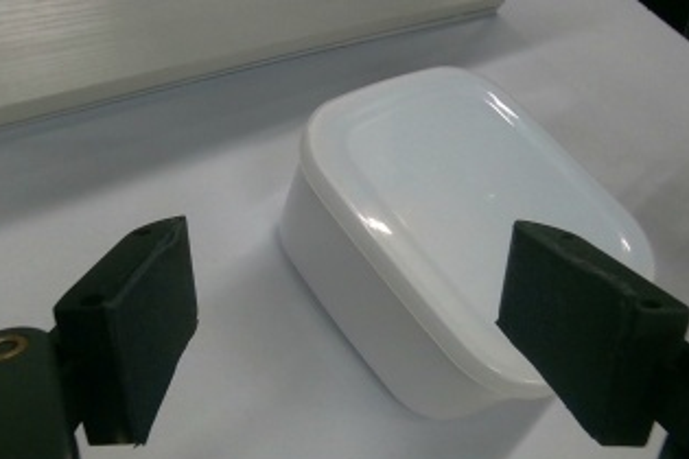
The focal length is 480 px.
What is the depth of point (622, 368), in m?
0.074
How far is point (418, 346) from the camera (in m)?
0.162
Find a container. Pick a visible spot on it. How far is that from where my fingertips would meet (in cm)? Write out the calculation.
Where the fingertips would meet: at (338, 242), depth ~ 10.8 cm
Container: at (431, 162), depth ~ 17.5 cm
Ahead = object depth - fingertip depth = 17.5 - 10.8 = 6.7 cm
Right of the fingertips ~ 3.7 cm
Down from the fingertips ~ -3.2 cm
Distance = sqrt(ahead**2 + right**2 + down**2) = sqrt(6.7**2 + 3.7**2 + (-3.2)**2) = 8.3 cm
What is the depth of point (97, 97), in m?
0.213
